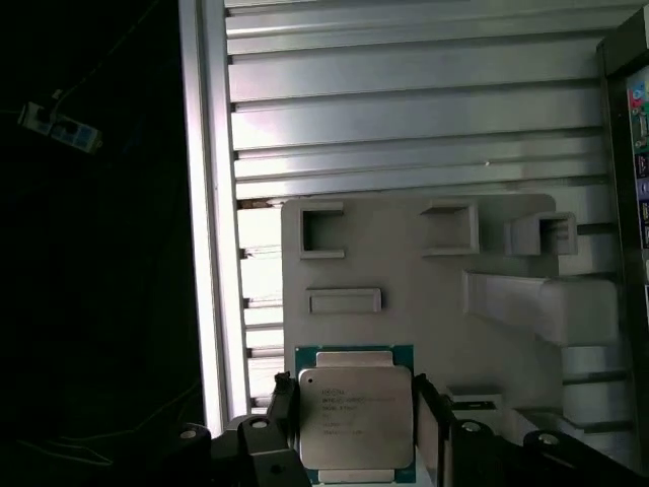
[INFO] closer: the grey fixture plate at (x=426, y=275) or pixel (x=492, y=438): Pixel (x=492, y=438)
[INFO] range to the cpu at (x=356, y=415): 147 mm
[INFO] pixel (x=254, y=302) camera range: 324 mm
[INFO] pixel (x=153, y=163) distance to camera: 1139 mm
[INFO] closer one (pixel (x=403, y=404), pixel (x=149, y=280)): Pixel (x=403, y=404)
